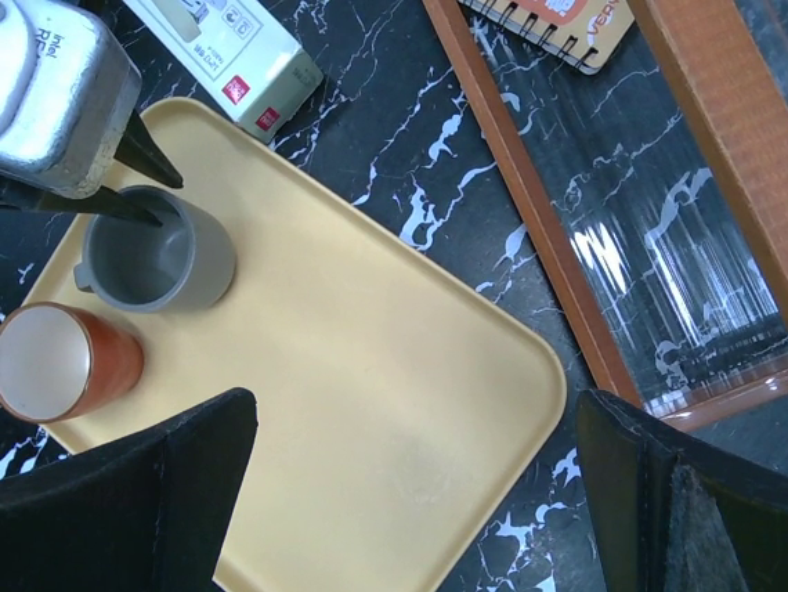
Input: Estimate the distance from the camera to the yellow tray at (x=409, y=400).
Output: 30.3 centimetres.
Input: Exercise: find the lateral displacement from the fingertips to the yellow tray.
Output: Left 0.9 centimetres.
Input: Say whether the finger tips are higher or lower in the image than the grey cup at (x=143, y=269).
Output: Lower.
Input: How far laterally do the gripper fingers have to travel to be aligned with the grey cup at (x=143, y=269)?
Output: Left 16.2 centimetres.
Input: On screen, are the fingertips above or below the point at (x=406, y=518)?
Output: Above.
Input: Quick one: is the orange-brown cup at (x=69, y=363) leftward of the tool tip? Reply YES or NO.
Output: YES.
